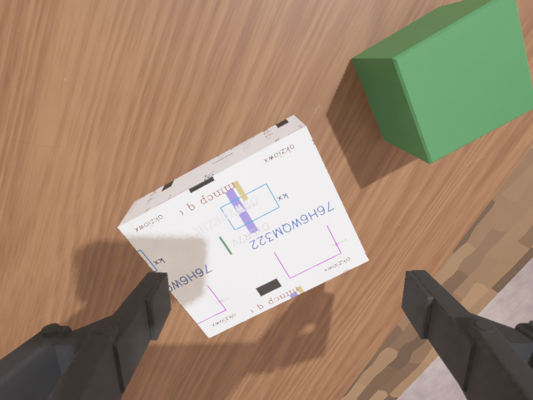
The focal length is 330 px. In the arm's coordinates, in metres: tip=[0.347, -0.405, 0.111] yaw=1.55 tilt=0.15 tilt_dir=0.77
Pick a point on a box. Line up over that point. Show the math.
Box: pixel (246, 228)
Going straight down, the gripper lands at: (275, 245)
Error right in the picture ≈ -0.014 m
Error up in the picture ≈ 0.011 m
Picture right, in the arm's axes = (cos(yaw), sin(yaw)) = (cos(1.55), sin(1.55)) = (0.021, 1.000)
Picture up, in the arm's axes = (-sin(yaw), cos(yaw)) = (-1.000, 0.021)
Move = error right × picture right + error up × picture up = -0.014 × (0.021, 1.000) + 0.011 × (-1.000, 0.021) = (-0.011, -0.014) m
Target = tip + move = (0.347, -0.405) + (-0.011, -0.014) = (0.336, -0.419) m
Length of the move = √((-0.011)² + (-0.014)²) = 0.018 m
Lined up before the move (within 0.02 m)? 0.018 < 0.02, so yes
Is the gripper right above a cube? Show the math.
Cube: pixel (448, 77)
Going straight down, the gripper lands at: (275, 245)
Error right in the picture ≈ 0.065 m
Error up in the picture ≈ 0.079 m
Picture right, in the arm's axes = (cos(yaw), sin(yaw)) = (cos(1.55), sin(1.55)) = (0.021, 1.000)
Picture up, in the arm's axes = (-sin(yaw), cos(yaw)) = (-1.000, 0.021)
Move = error right × picture right + error up × picture up = 0.065 × (0.021, 1.000) + 0.079 × (-1.000, 0.021) = (-0.078, 0.067) m
Target = tip + move = (0.347, -0.405) + (-0.078, 0.067) = (0.269, -0.338) m
Length of the move = √((-0.078)² + 0.067²) = 0.103 m
Lined up (within 0.02 m)? 0.103 ≥ 0.02, so no
